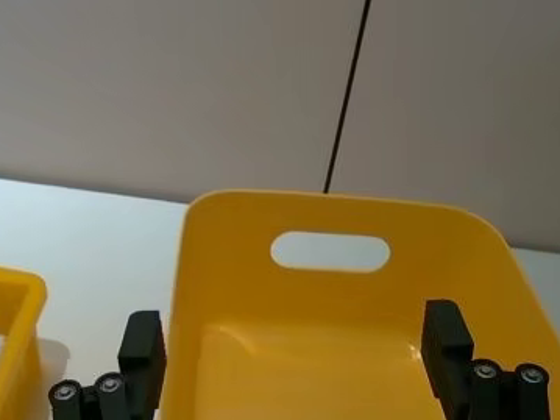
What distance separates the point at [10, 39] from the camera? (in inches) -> 17.3
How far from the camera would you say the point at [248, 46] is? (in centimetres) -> 43.1
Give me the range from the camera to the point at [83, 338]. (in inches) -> 16.3
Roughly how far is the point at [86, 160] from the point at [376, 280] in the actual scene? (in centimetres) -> 26.1
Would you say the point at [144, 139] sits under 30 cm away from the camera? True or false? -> False
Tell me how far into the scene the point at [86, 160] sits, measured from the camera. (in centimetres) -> 51.3
